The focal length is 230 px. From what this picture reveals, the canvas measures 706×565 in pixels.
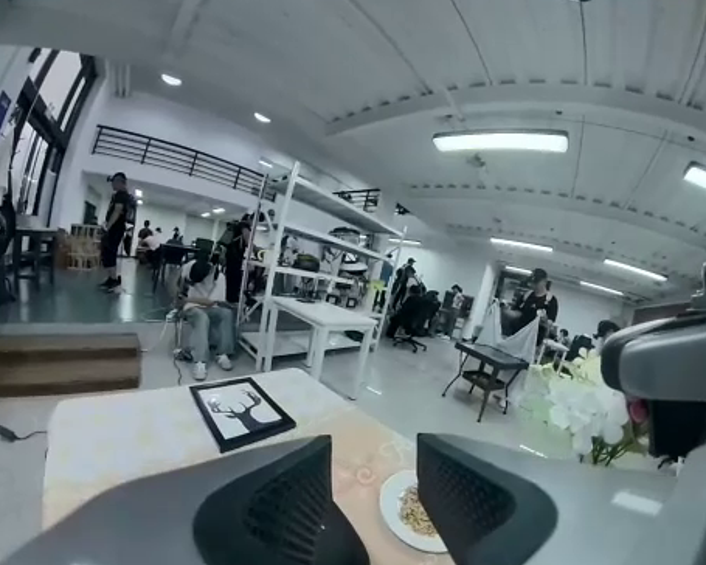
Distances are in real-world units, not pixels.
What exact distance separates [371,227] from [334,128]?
4.558 ft

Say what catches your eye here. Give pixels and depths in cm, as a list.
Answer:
- tall white shelving rack [272,264]: 205.6 cm

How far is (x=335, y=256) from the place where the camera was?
3391mm

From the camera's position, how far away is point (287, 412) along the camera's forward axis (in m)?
0.45

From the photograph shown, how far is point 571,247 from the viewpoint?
361.0 cm

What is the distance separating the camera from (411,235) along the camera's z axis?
231.01 inches

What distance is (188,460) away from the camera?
0.26 metres

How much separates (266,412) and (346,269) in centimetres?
256.7

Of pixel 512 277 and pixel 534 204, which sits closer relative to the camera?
pixel 534 204

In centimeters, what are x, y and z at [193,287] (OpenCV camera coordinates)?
(-162.2, 1.2, 216.6)

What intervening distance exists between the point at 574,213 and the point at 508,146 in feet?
6.00

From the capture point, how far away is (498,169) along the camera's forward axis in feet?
8.62

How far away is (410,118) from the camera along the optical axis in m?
2.03

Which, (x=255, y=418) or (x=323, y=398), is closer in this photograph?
(x=255, y=418)

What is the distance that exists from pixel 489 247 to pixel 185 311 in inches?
220.49

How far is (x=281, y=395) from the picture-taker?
511 millimetres

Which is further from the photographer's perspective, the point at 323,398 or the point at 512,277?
the point at 512,277

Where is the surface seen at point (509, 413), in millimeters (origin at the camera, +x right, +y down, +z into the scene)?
(1854, 1506, 2126)
